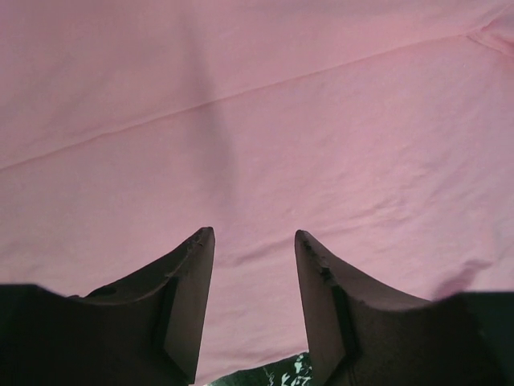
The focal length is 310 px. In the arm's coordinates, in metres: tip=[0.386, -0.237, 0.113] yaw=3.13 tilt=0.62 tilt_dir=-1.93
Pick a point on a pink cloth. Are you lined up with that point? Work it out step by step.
Pink cloth: at (348, 121)
Where the gripper would land, going straight down: (225, 185)
Error right in the picture ≈ 0.096 m
Error up in the picture ≈ 0.048 m
Picture right, in the arm's axes = (cos(yaw), sin(yaw)) = (cos(3.13), sin(3.13)) = (-1.000, 0.012)
Picture up, in the arm's axes = (-sin(yaw), cos(yaw)) = (-0.012, -1.000)
Move = error right × picture right + error up × picture up = 0.096 × (-1.000, 0.012) + 0.048 × (-0.012, -1.000) = (-0.097, -0.047) m
Target = tip + move = (0.386, -0.237) + (-0.097, -0.047) = (0.289, -0.284) m
Length of the move = √((-0.097)² + (-0.047)²) = 0.108 m
Lined up (within 0.02 m)? 0.108 ≥ 0.02, so no
